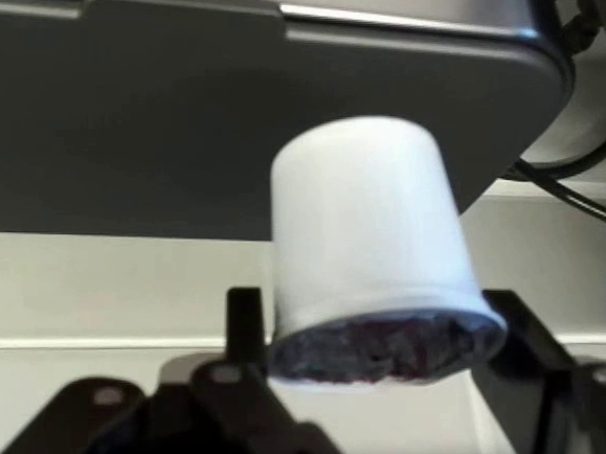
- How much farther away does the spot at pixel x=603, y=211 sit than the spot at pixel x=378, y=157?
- Approx. 207 millimeters.
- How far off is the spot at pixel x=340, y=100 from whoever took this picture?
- Approx. 214 millimeters.
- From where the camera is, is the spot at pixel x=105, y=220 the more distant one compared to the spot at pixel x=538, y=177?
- No.
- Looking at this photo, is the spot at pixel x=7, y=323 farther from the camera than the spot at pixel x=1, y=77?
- Yes.
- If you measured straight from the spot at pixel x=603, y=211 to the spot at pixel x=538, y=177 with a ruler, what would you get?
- Approx. 33 millimeters.
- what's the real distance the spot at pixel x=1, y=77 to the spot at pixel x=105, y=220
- Approx. 81 millimeters.
